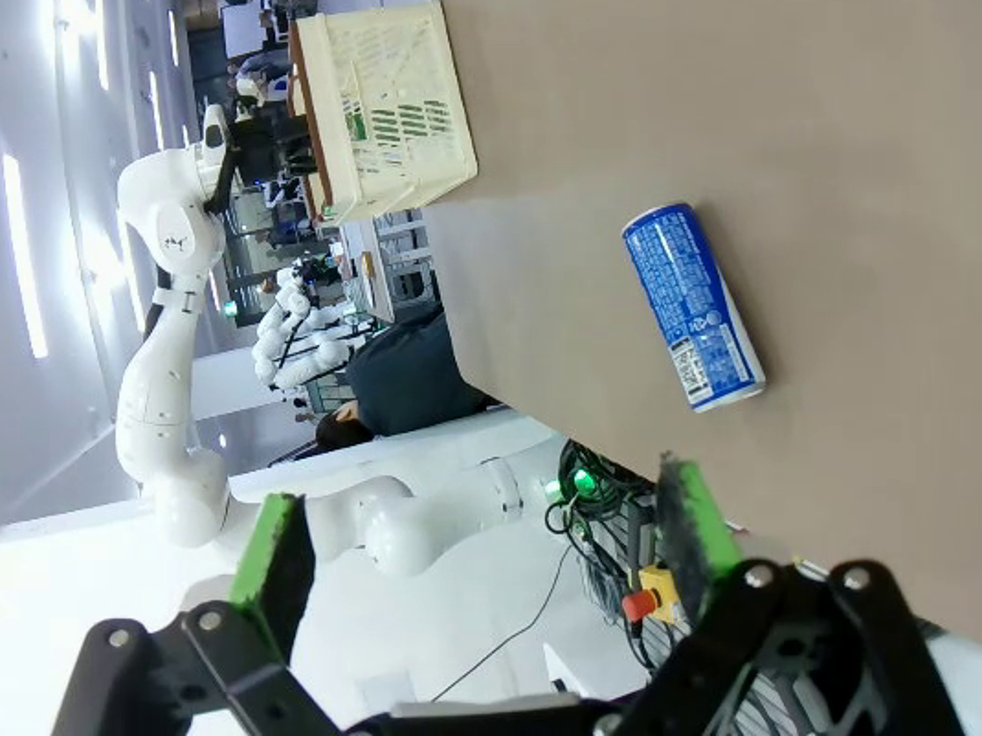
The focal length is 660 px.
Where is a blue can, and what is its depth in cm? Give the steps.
Position in the image: (694, 311)
Endpoints: (655, 210), (732, 402)
Size in pixels = sqrt((732 - 655)^2 + (402 - 210)^2) = 207 px
True size ≈ 13.3 cm
Distance from the camera = focal length * true size / size in pixels = 660 * 13.3 / 207 = 42.4 cm
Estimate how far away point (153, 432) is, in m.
0.873
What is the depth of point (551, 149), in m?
0.643
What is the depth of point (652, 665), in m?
0.973
